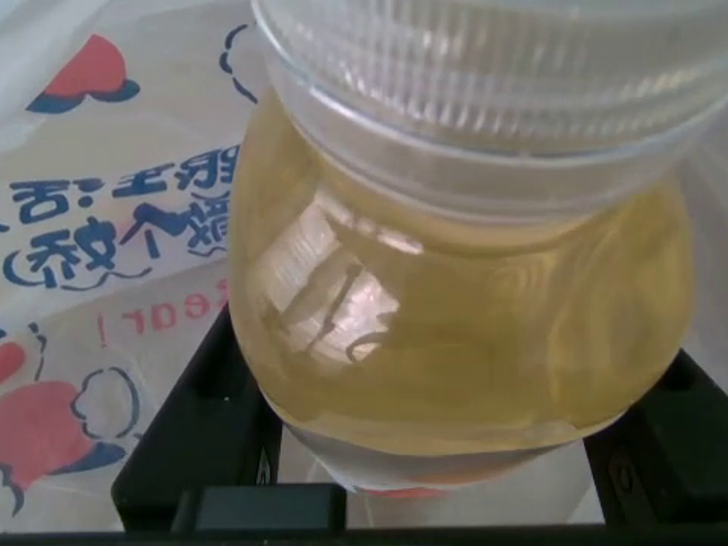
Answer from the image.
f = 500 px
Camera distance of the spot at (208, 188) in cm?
~20.6 cm.
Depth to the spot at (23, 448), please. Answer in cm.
~18.0 cm.
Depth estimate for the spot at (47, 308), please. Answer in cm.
~19.8 cm.
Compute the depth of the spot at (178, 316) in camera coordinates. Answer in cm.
~20.5 cm.
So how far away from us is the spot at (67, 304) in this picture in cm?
~20.1 cm.
